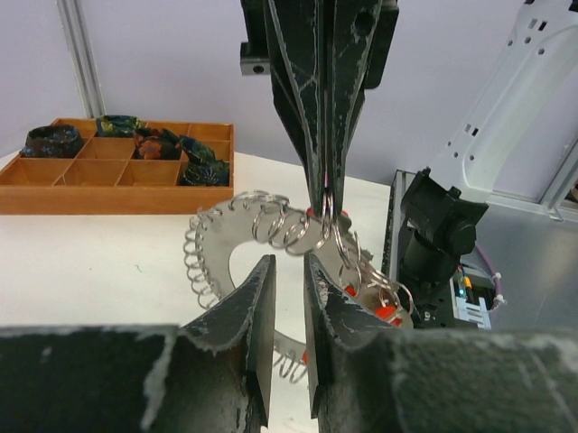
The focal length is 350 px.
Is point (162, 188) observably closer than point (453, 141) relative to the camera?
No

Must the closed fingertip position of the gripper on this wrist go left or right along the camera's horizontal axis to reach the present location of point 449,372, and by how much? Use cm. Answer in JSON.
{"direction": "right", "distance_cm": 1.6}

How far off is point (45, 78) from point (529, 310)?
95.8cm

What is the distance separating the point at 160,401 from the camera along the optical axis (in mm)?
30

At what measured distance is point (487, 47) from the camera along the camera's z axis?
0.596m

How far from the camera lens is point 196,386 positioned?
0.130 feet

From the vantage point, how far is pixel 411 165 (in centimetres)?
74.2

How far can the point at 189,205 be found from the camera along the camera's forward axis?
0.548 m

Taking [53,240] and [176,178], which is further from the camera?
[176,178]

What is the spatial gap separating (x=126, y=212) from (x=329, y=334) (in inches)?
21.27

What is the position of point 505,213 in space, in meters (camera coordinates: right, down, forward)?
(0.393, -0.005, 0.652)

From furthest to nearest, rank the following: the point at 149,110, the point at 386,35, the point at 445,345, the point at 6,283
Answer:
the point at 149,110, the point at 6,283, the point at 386,35, the point at 445,345

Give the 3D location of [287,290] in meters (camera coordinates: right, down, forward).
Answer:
(-0.009, 0.096, 0.451)

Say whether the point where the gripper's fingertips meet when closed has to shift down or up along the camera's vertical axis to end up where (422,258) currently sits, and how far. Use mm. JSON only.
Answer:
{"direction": "down", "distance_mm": 35}

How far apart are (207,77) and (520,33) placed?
0.588m

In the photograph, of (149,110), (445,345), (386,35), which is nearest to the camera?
(445,345)

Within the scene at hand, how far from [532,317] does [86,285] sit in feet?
1.843

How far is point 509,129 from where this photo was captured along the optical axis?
13.62 inches

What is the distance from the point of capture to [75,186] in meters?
0.559

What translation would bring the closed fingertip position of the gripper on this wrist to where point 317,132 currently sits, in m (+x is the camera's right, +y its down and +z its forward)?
(0.012, -0.055, 0.001)

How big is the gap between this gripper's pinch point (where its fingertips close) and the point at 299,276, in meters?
0.332

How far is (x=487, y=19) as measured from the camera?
57.5cm

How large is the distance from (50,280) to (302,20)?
0.446 metres

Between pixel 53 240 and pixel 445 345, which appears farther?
pixel 53 240

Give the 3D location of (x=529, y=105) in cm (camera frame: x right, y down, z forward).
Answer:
(22.5, -10.6, 33.3)

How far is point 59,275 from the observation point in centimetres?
43.5

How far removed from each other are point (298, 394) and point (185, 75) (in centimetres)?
67.2
